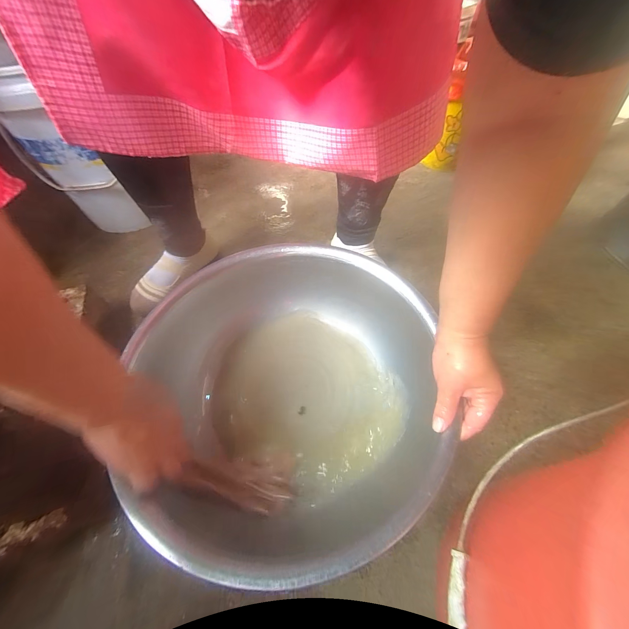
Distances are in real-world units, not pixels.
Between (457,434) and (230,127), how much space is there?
1.650ft

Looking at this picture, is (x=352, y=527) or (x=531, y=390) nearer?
(x=352, y=527)

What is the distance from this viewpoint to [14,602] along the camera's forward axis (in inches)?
13.39

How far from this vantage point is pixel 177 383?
0.418m

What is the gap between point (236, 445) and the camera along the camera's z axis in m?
0.420

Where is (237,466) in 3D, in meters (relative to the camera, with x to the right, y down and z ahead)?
(-0.113, 0.224, 0.401)

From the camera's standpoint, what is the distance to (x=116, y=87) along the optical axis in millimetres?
321

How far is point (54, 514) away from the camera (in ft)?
1.076

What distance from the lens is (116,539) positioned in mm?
378

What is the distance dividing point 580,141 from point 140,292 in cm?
69.2

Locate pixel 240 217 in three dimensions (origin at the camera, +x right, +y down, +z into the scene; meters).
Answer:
(-0.216, -0.284, 0.796)

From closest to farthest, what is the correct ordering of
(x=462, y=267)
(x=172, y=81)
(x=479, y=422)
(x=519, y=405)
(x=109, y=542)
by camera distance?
(x=462, y=267) → (x=479, y=422) → (x=172, y=81) → (x=109, y=542) → (x=519, y=405)

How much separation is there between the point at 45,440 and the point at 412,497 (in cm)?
45.3

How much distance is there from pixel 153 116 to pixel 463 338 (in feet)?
1.566

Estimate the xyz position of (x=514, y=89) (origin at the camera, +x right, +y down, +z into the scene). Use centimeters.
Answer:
(13.7, -15.4, 18.6)

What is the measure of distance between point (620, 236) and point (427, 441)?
74.4cm

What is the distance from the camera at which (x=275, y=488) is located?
39.2 cm

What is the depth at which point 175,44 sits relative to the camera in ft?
1.045

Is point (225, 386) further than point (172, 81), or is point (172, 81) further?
point (225, 386)

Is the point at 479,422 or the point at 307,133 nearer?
the point at 479,422

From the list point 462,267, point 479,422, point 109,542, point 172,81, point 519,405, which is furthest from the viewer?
point 519,405

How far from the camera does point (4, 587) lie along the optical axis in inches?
13.58

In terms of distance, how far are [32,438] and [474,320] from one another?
0.510 meters
